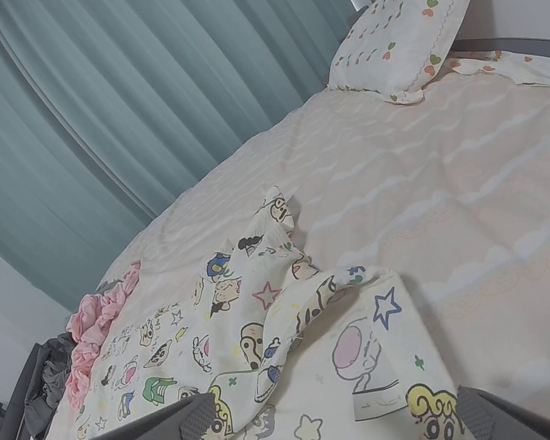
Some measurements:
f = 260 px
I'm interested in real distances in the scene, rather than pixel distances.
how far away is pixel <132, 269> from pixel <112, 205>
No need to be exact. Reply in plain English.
Roughly 113 centimeters in a straight line.
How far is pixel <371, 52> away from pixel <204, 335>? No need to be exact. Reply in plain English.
70 centimeters
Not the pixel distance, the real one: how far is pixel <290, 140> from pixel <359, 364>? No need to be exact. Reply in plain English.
I get 65 centimeters.
